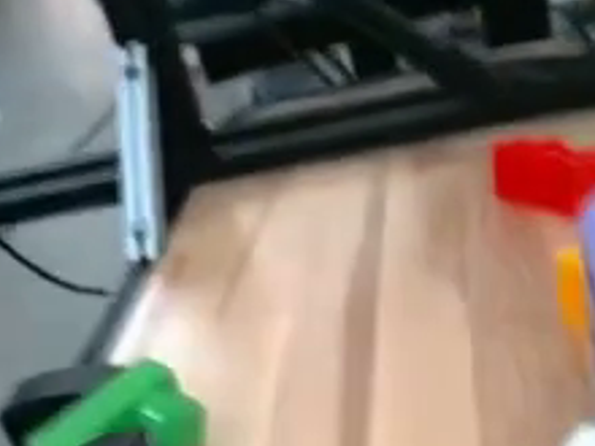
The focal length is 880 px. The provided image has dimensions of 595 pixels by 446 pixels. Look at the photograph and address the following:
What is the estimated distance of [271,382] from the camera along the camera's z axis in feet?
1.299

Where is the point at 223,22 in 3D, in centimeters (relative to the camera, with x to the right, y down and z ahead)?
(-6.5, -17.6, 81.9)

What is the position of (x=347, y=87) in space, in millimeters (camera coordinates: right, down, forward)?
(40, -104, 706)

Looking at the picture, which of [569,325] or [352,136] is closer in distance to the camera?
[569,325]

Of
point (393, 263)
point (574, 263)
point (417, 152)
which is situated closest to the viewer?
point (574, 263)

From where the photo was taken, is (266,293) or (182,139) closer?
(266,293)

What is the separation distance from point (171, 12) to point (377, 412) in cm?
35.5

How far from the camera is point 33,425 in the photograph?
0.416m

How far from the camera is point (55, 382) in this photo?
0.425 m

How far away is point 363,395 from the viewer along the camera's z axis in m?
0.367

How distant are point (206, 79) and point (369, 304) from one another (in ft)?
1.559

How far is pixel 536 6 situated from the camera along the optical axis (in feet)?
2.980

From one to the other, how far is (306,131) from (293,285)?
0.199 meters

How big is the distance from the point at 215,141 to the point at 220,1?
19.0 centimetres

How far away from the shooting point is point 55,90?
396.2 centimetres

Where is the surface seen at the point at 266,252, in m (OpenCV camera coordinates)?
(-0.017, 0.018, 0.522)

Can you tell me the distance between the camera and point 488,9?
921 millimetres

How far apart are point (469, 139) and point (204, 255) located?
19.9 cm

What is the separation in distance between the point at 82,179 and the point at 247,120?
13.3cm

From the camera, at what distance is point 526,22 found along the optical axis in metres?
0.917

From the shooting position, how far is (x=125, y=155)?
0.588 meters

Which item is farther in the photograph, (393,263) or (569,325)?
(393,263)

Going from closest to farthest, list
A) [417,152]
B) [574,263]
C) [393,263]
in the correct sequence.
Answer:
[574,263], [393,263], [417,152]
